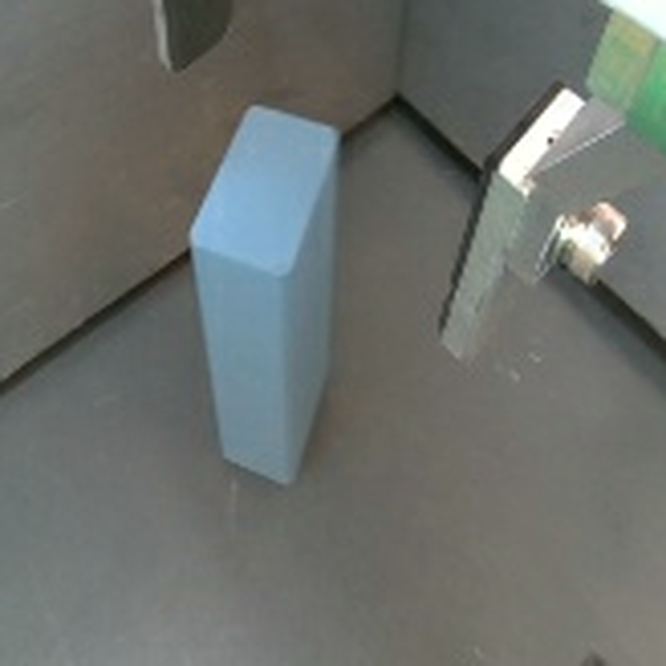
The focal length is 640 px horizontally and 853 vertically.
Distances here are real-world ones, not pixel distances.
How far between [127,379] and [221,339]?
0.298 feet

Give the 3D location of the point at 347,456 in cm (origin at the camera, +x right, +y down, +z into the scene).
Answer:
(0.5, 3.8, 26.6)

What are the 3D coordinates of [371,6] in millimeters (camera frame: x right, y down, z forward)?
(21, -134, 344)

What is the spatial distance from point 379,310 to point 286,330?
0.112 metres

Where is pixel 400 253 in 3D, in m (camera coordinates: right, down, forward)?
(0.032, -0.029, 0.316)

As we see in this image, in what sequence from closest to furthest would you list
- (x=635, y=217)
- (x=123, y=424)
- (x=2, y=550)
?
1. (x=2, y=550)
2. (x=123, y=424)
3. (x=635, y=217)

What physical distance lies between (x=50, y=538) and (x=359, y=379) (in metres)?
0.136

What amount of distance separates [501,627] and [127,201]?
0.205 metres

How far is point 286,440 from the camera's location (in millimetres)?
235

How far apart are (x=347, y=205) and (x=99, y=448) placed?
0.499ft

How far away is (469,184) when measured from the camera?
13.32 inches

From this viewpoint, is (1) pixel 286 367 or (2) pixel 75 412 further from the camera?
(2) pixel 75 412

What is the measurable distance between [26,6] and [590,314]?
0.272m

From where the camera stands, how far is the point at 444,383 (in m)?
0.283

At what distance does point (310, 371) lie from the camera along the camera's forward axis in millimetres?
244

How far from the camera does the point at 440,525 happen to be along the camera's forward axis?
254mm

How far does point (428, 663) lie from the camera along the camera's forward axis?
231mm

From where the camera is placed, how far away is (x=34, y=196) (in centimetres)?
26.5

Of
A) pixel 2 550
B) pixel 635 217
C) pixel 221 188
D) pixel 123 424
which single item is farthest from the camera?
pixel 635 217

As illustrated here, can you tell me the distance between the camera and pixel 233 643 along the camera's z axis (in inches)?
9.08

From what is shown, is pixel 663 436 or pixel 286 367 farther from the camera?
pixel 663 436

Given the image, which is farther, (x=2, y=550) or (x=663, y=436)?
(x=663, y=436)

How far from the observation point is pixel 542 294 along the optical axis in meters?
0.307
